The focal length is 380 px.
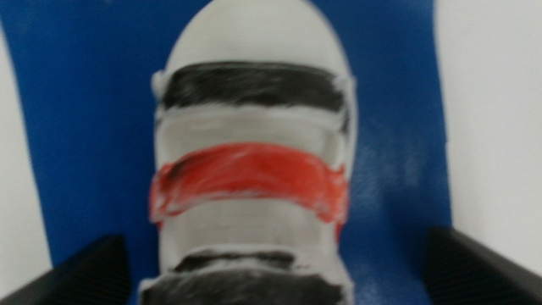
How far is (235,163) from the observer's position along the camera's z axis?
0.304 feet

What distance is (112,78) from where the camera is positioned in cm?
12.9

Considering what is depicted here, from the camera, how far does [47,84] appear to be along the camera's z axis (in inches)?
5.19

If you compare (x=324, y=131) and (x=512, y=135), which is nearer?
(x=324, y=131)

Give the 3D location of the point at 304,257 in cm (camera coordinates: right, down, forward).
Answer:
(0.8, 2.4, 8.7)

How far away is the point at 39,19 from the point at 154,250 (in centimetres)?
8.8

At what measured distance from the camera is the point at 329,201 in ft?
0.329

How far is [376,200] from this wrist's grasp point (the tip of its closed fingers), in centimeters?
3.6

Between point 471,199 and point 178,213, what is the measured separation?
3.99 inches

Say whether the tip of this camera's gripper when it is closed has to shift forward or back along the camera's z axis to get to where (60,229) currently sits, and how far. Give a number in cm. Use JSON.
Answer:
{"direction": "forward", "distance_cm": 2.0}

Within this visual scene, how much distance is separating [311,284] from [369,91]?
0.229 ft

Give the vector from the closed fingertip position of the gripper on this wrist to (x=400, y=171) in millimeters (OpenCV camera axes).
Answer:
(37, -25, 12)

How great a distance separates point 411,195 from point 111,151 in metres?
0.104

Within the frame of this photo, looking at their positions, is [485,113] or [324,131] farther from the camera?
[485,113]

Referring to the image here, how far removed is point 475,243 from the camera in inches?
3.88

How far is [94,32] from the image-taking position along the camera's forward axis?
127mm

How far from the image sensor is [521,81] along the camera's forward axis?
0.129 m

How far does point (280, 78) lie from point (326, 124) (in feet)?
0.057

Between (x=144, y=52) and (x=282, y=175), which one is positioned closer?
(x=282, y=175)

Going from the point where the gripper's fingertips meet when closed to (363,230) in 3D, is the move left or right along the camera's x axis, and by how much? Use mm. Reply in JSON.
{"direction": "right", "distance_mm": 26}

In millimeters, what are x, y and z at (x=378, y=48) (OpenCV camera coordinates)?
(35, -33, 125)

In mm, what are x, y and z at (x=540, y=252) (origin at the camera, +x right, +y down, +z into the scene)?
(96, 36, 137)

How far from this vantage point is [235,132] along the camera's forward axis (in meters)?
0.098

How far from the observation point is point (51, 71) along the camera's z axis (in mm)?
131

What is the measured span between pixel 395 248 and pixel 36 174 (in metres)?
0.130
